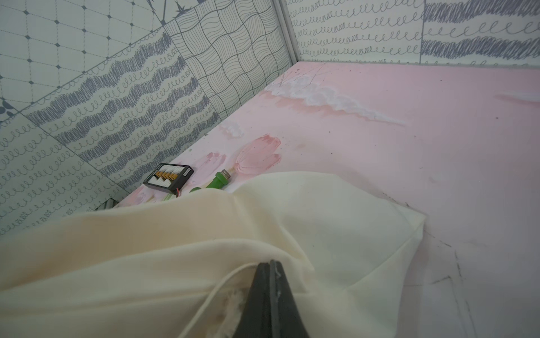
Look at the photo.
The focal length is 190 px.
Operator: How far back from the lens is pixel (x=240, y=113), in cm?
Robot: About 57.0 cm.
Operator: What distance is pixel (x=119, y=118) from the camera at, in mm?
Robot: Maybe 496 mm.
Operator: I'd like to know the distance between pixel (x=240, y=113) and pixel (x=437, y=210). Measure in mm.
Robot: The distance is about 493 mm.
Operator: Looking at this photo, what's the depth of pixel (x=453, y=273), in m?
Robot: It's about 0.164 m away.
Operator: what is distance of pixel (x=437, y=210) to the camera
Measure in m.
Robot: Around 0.198 m.
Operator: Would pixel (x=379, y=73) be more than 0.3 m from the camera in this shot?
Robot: Yes
